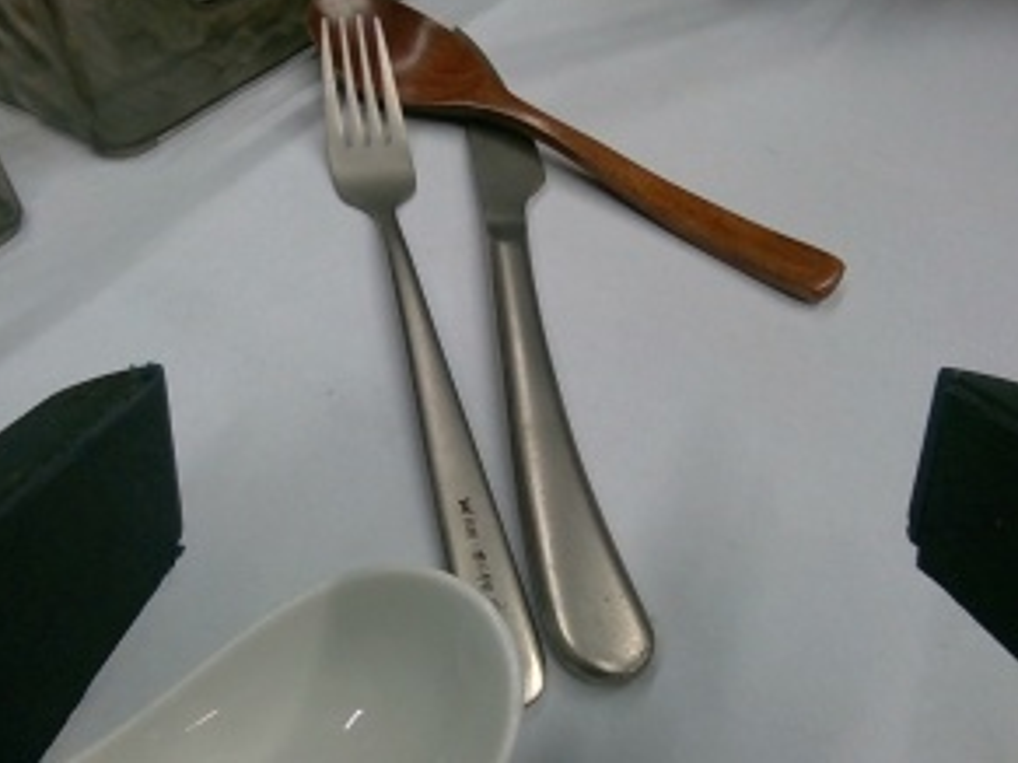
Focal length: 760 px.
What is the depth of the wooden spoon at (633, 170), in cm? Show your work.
Real size ≈ 17.9 cm
Edges: (309, 8), (841, 274)
Apparent size = √((841 - 309)² + (274 - 8)²) = 595 px
Distance = focal length · real size / apparent size = 760 · 17.9 / 595 = 22.9 cm
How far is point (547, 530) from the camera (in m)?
0.146
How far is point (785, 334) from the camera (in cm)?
19.2
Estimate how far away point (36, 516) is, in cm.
6.2
